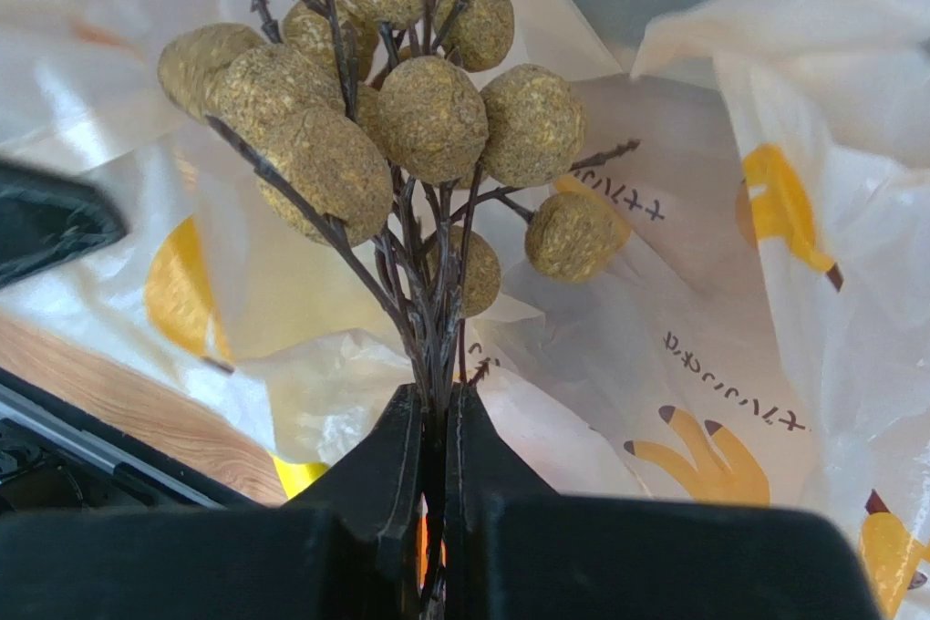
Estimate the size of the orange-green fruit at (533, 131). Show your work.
Real span ≈ 2.3 cm
Edges: (533, 65), (534, 185)
Apparent span = √((534 − 533)² + (185 − 65)²) = 120 px
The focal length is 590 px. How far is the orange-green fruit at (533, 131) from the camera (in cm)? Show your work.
Distance = focal length × real span / apparent span = 590 × 2.3 / 120 = 11.3 cm
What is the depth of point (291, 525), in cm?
3.4
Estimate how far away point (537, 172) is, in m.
0.12
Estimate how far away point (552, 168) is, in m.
0.12
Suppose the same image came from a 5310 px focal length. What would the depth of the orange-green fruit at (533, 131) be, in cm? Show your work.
Distance = focal length × real span / apparent span = 5310 × 2.3 / 120 = 101.8 cm
